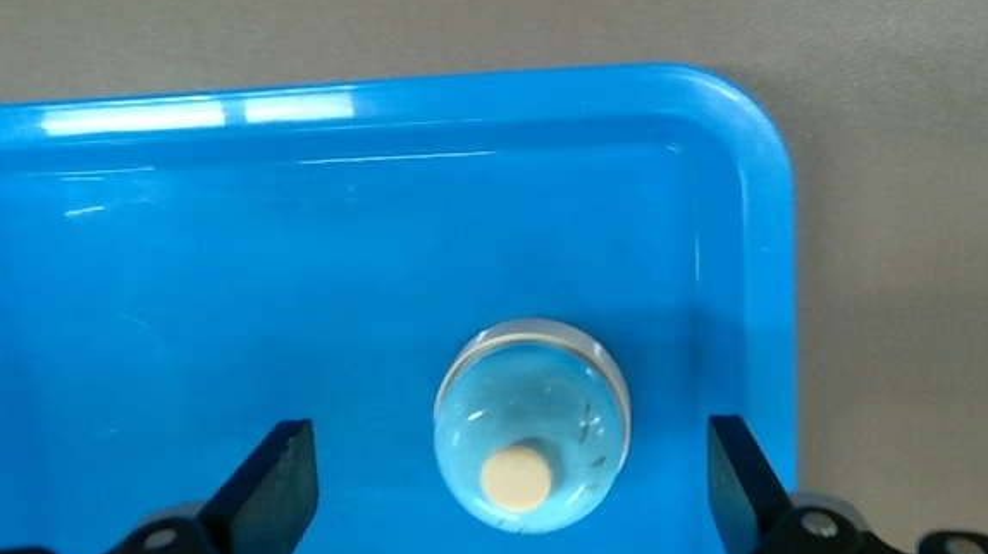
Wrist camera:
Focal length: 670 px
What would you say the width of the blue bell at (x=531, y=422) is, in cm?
approximately 6.0 centimeters

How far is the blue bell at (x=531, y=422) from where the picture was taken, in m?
approximately 0.189 meters

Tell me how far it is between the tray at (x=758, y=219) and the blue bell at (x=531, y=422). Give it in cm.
approximately 8.6 centimeters

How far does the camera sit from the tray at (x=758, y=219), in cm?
approximately 18.2 centimeters

